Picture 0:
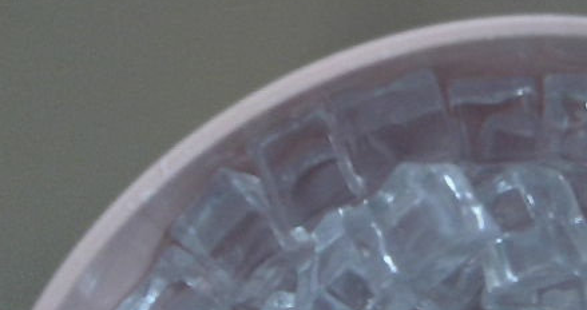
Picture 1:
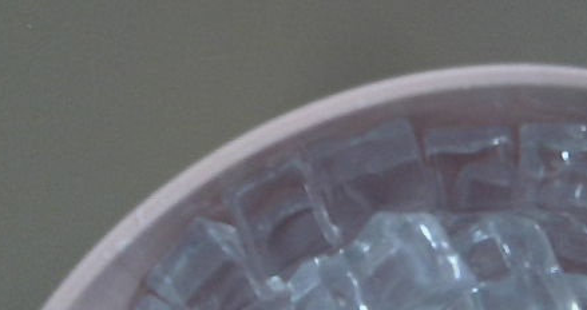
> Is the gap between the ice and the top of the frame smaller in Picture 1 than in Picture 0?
No
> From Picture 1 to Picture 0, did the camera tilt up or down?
Down
